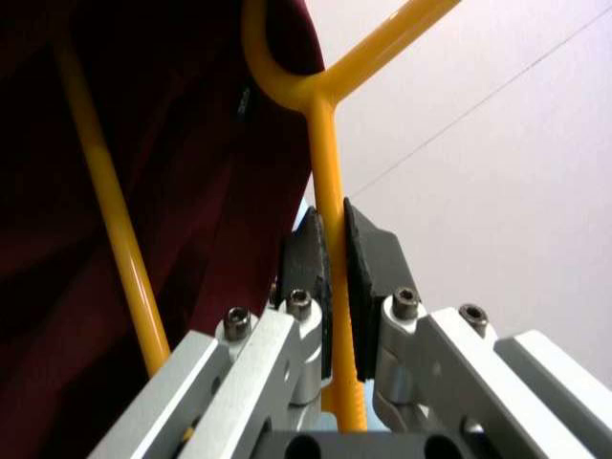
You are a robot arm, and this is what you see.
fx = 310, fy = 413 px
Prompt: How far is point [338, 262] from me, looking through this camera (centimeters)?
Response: 12.8cm from the camera.

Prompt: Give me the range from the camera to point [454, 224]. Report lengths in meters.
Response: Point [454, 224] sits about 0.549m away.

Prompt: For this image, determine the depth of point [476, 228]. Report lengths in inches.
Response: I'd say 21.4in.

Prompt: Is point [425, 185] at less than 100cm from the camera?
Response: yes

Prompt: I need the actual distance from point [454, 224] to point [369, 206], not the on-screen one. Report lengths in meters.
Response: Roughly 0.150m.

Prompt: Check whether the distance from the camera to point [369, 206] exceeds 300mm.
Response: yes

